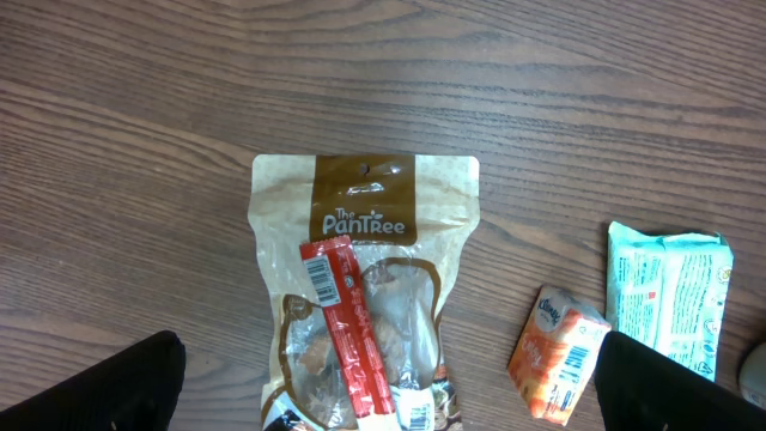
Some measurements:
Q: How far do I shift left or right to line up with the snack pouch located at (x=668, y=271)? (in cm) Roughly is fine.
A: Right 19 cm
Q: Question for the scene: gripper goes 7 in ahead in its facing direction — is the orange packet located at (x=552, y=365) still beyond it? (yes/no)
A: No
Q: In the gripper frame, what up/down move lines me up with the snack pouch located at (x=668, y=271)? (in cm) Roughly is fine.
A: Down 7 cm
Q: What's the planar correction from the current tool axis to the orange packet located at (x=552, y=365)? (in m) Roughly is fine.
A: Right 0.11 m, then down 0.12 m
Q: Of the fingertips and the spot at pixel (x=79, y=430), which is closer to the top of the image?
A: The fingertips
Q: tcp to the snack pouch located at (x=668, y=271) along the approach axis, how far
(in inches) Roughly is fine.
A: 6 in
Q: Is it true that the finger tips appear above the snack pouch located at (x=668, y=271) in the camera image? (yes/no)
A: No
